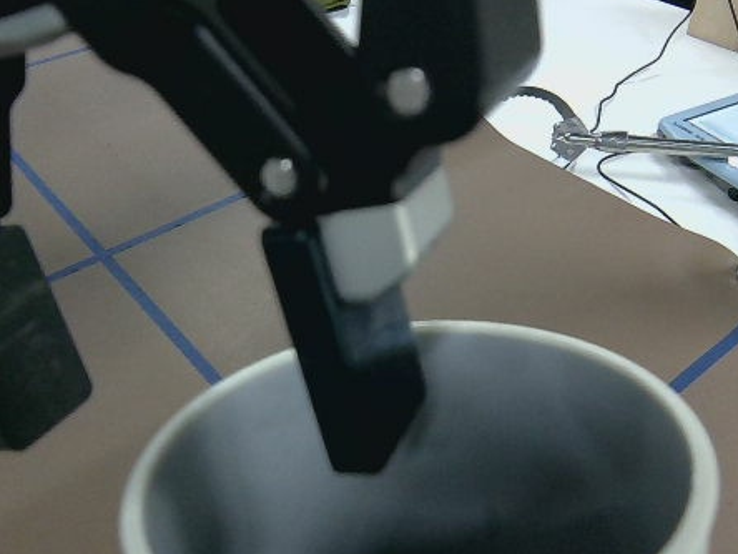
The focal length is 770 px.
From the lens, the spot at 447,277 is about 62.5 cm away.
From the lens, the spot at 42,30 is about 11.5 cm away.
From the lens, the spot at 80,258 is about 64.9 cm away.
